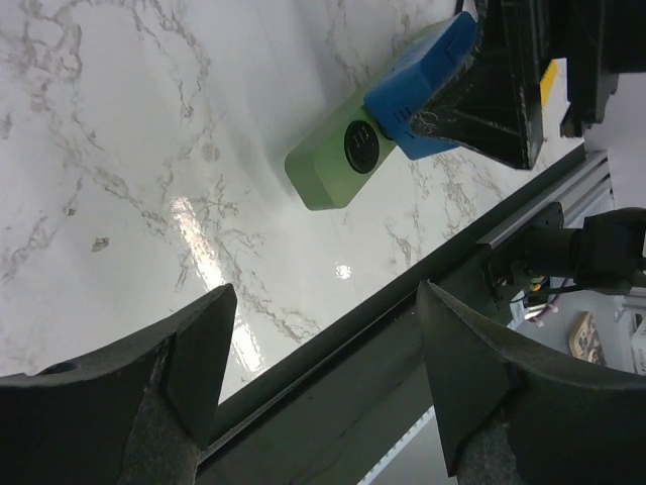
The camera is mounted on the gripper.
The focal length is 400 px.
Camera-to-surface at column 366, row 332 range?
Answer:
approximately 0.375 m
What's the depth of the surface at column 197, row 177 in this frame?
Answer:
approximately 0.273 m
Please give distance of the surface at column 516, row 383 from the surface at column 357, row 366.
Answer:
approximately 0.304 m
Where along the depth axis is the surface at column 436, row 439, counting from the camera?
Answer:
approximately 0.434 m
